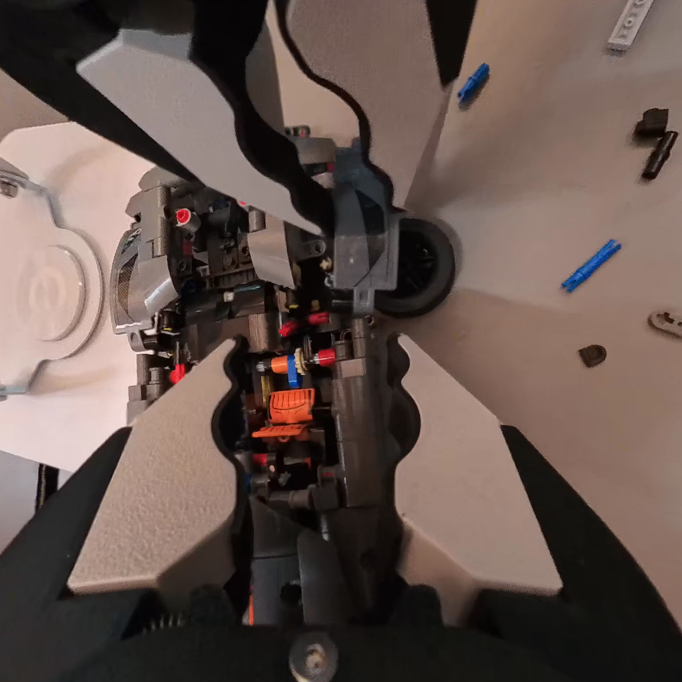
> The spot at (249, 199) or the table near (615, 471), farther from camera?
The table near (615, 471) is deeper.
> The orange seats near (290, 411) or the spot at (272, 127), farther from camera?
The orange seats near (290, 411) is deeper.
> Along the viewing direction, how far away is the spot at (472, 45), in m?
Somewhere near 0.197 meters.
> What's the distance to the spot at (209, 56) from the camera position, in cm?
The spot at (209, 56) sits about 8.9 centimeters away.
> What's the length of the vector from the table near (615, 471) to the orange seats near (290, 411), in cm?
Somewhere around 13.6 centimeters.
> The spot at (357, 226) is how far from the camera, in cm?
It's roughly 15.3 centimeters from the lens.
